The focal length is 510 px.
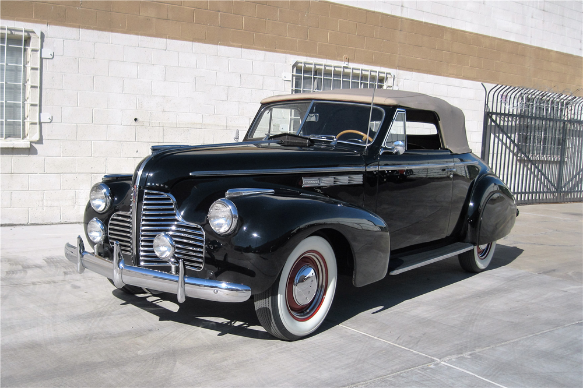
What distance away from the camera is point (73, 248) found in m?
3.71

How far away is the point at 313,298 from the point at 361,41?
745 centimetres

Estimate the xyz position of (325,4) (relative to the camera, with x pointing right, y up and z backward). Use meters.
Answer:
(0.62, 3.48, -9.30)

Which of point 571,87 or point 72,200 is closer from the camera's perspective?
point 72,200

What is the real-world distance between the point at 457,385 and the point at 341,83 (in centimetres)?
757

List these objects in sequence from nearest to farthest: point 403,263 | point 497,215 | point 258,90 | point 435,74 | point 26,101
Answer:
point 403,263 → point 497,215 → point 26,101 → point 258,90 → point 435,74

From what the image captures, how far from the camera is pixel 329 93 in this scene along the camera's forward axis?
4.74 meters

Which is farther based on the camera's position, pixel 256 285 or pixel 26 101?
pixel 26 101

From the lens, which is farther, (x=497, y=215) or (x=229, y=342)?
(x=497, y=215)

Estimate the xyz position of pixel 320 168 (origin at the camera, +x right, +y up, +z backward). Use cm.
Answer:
(22, 19, -383)

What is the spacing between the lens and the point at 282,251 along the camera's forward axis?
3.11 meters

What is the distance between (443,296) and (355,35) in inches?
257

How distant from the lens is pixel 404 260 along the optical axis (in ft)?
14.3

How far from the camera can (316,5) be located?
9.18 meters

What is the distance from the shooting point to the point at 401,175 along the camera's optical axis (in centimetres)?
447

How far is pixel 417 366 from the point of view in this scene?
3.12 meters

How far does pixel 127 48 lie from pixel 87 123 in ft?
4.11

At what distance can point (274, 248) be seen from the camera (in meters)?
3.07

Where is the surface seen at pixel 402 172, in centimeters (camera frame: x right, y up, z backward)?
(98, 19, -448)

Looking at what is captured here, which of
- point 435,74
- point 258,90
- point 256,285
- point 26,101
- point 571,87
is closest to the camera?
point 256,285

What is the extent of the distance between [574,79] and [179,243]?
14.5 meters

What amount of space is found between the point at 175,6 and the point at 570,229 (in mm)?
7554

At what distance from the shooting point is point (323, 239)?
3512 millimetres
